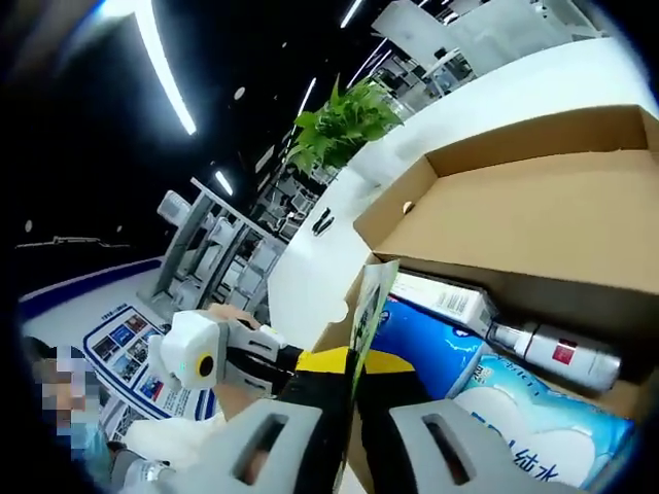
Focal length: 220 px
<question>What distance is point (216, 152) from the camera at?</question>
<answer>2915 mm.</answer>
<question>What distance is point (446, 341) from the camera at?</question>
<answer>138 mm.</answer>
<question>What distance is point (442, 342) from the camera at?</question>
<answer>140 mm.</answer>
